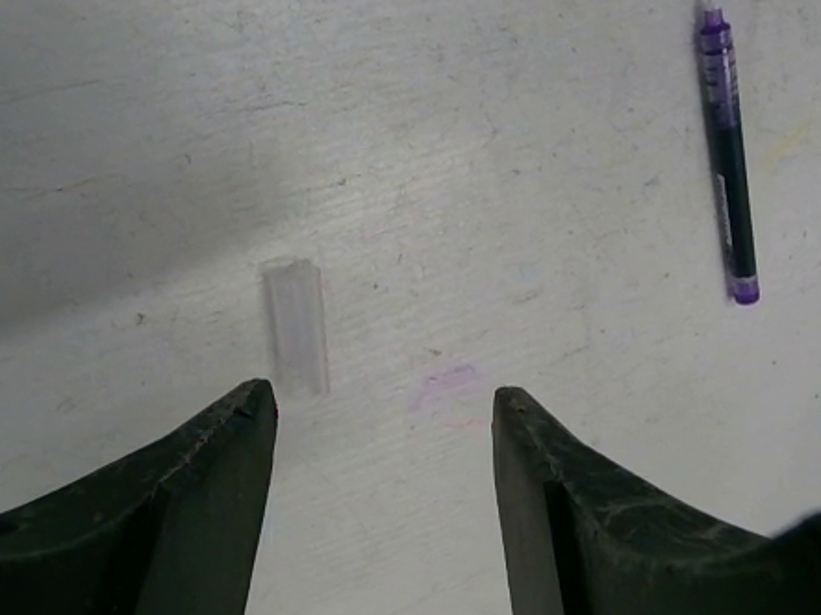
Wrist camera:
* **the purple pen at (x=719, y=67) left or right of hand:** right
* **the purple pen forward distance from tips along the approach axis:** 13.4 centimeters
